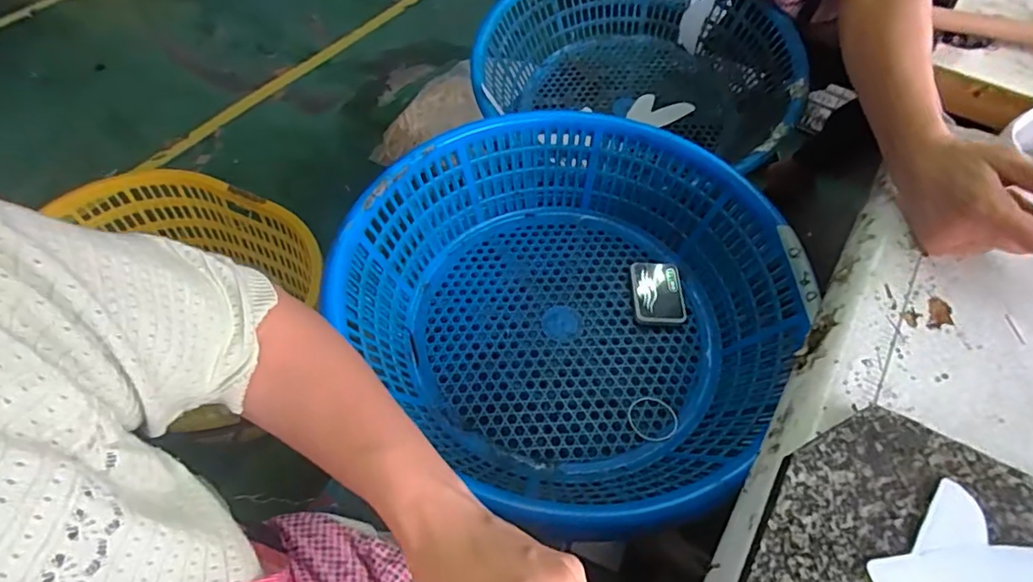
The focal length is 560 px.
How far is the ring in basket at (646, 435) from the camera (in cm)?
66.5
